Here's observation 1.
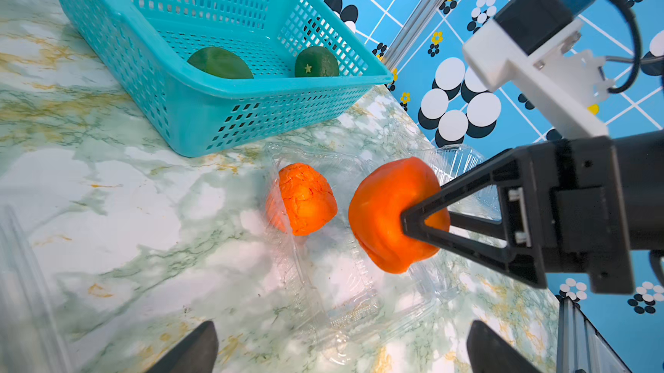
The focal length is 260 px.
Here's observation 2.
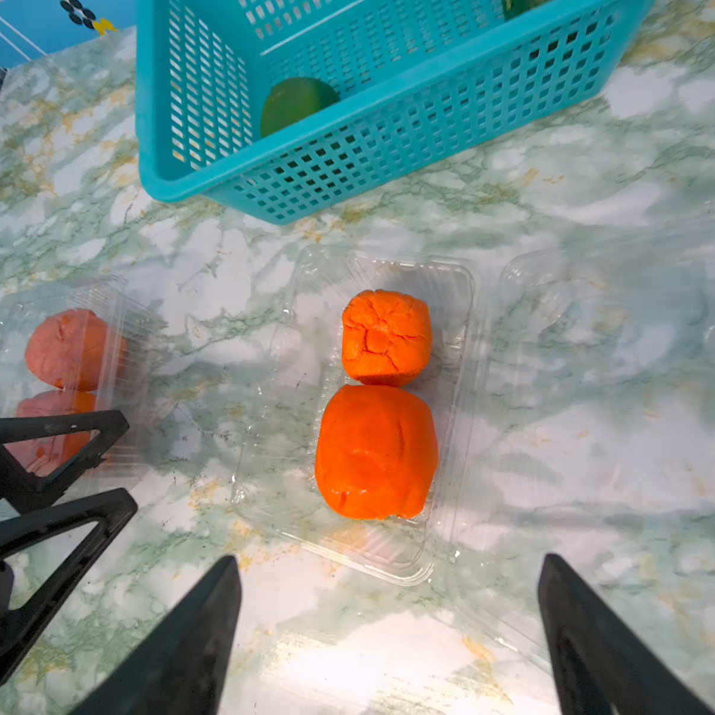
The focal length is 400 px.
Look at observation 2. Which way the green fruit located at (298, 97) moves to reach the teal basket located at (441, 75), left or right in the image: right.
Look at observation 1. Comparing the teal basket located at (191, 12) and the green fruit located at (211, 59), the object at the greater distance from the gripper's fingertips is the teal basket.
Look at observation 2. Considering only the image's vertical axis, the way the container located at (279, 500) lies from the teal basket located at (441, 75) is down.
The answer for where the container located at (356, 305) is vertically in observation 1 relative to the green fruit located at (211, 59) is down.
